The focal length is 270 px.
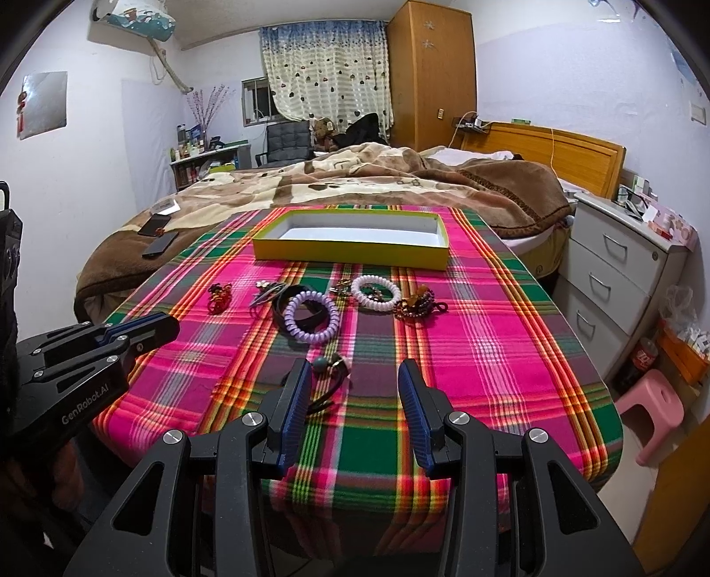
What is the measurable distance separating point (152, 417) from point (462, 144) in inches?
96.73

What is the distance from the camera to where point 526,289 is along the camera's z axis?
0.30 m

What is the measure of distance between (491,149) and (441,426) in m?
2.08

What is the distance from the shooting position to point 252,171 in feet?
5.33

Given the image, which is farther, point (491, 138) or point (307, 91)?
point (307, 91)

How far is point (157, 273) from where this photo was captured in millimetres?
377

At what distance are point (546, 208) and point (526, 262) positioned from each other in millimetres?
203

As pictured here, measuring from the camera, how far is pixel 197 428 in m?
0.17

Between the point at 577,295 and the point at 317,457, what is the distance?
99.6 cm

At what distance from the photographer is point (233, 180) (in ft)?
4.49

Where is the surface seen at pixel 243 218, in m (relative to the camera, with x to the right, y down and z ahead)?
(-0.254, -0.185, 0.581)

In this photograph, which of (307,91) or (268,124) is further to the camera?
(268,124)

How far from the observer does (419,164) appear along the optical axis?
1376 mm

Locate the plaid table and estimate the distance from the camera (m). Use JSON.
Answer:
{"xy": [510, 337], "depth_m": 0.237}

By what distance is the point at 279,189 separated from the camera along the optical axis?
3.181 feet

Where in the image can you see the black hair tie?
(331, 377)

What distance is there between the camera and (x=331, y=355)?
21.3 centimetres

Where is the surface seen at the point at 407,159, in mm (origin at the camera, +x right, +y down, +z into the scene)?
(306, -780, 1374)

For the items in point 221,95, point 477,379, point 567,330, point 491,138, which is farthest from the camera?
point 221,95
